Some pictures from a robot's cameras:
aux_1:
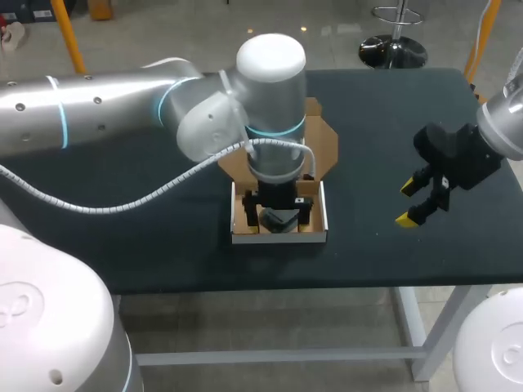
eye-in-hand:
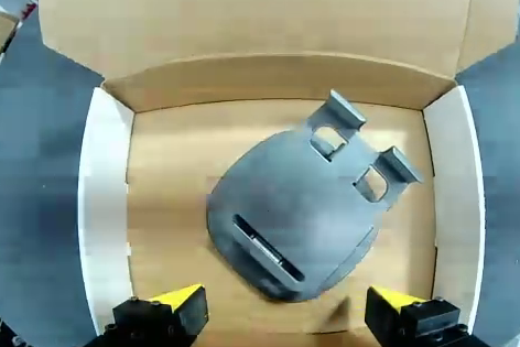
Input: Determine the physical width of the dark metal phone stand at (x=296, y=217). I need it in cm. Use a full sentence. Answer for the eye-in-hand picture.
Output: The physical width of the dark metal phone stand at (x=296, y=217) comes out to 8.2 centimeters.
